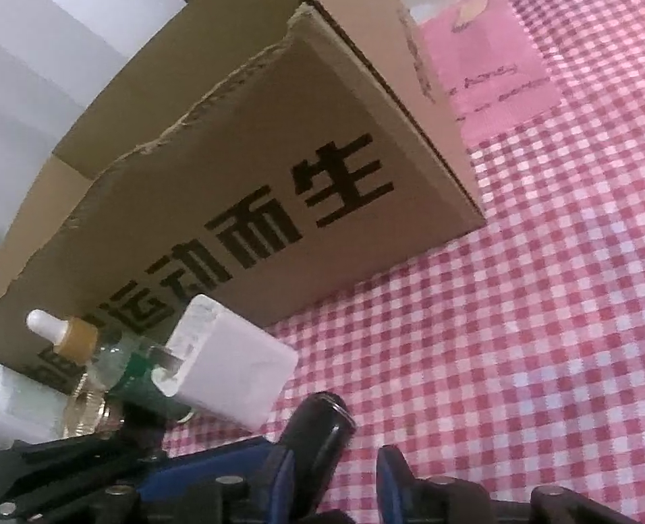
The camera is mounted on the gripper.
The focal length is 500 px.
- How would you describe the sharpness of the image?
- Somewhat soft and slightly blurry
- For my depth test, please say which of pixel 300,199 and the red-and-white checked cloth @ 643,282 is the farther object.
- Ranking pixel 300,199 and the red-and-white checked cloth @ 643,282 by depth, the farther comes out as pixel 300,199.
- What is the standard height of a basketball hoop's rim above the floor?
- 10 feet (about 3.05 metres)
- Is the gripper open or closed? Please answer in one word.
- Open
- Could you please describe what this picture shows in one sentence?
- A robot gripper is positioned over a red-and-white checked cloth, near an open cardboard box with Chinese characters printed on it, a white block-like object, a dropper bottle and a dark cylindrical object.
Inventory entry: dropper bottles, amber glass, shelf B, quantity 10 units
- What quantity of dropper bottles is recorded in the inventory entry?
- The recorded quantity is 10 units.
